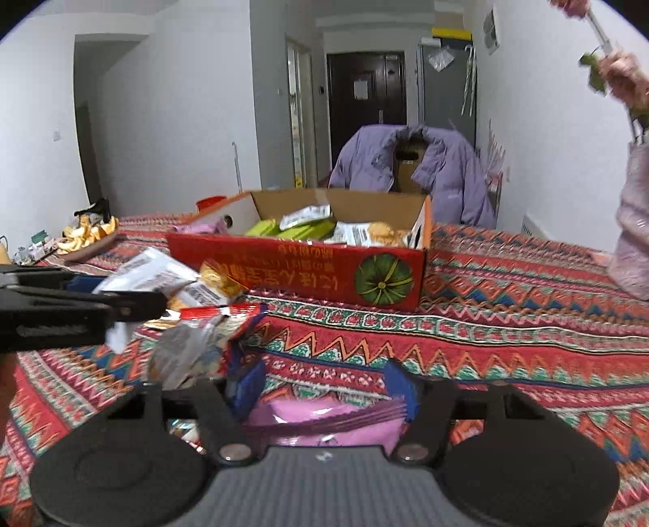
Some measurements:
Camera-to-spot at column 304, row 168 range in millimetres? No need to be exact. Close to 3731 millimeters.
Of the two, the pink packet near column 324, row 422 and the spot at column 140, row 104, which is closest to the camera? The pink packet near column 324, row 422 is nearer the lens.
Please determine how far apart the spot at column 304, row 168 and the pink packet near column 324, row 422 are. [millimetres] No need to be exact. They're about 4005 millimeters apart.
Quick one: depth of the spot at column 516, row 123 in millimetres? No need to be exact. About 1174 millimeters from the camera.
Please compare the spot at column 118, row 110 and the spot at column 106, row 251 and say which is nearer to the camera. Pretty sure it's the spot at column 106, row 251.
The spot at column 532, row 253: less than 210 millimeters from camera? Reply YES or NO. NO
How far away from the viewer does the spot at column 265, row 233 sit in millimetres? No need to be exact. Approximately 444 millimeters.
